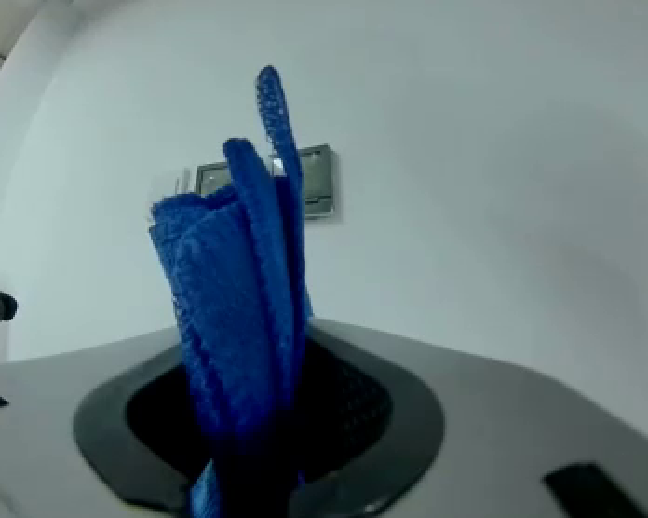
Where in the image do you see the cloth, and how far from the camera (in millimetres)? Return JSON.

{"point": [237, 287], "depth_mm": 76}

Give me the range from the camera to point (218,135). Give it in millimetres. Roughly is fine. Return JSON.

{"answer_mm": 403}

